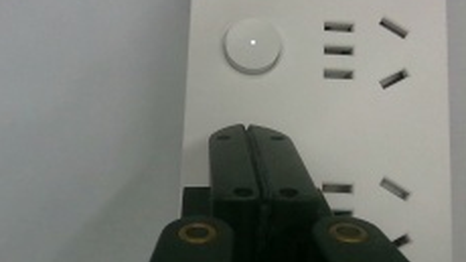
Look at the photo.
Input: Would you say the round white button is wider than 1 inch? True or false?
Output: False.
